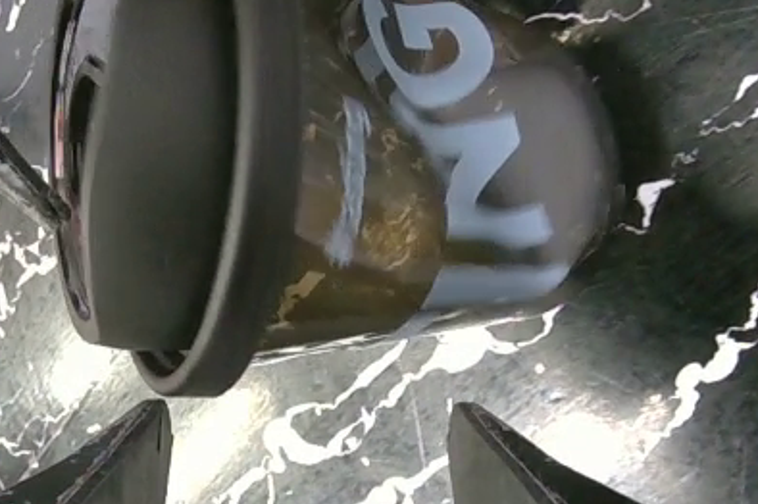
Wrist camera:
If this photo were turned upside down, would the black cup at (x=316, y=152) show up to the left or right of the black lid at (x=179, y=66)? left
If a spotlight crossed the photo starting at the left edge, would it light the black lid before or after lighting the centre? before
